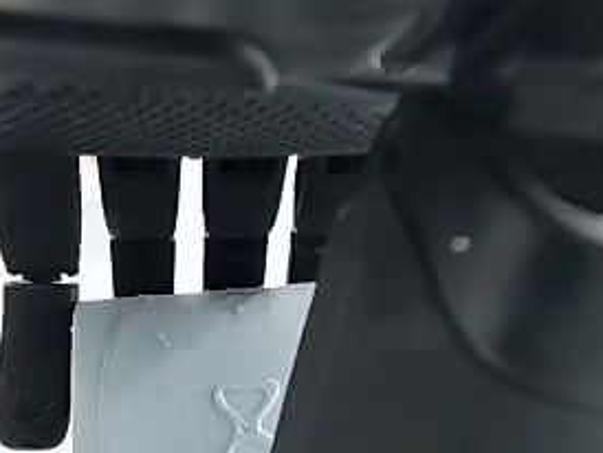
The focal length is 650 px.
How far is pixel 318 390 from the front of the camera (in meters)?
0.061

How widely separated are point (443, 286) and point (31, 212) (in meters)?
0.093

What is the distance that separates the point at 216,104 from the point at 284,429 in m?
0.037

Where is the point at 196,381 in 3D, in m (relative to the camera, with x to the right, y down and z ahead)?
(-0.018, 0.027, 0.114)

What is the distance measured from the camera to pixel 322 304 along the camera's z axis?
0.201 feet

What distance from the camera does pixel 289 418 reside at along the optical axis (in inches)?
2.52

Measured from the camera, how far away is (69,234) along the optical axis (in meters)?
0.129

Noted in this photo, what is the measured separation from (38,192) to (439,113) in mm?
86

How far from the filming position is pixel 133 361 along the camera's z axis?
115mm

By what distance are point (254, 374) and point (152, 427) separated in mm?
20

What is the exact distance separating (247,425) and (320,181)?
0.160 feet

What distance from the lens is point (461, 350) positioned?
5.3 cm

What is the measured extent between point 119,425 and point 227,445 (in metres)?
0.020

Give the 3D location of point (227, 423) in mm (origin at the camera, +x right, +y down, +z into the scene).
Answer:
(-12, 34, 112)

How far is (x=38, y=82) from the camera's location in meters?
0.064

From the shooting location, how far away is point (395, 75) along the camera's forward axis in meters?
0.059

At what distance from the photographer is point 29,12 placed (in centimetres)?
5.0

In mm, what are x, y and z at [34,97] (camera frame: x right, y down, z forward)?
(-29, -14, 72)
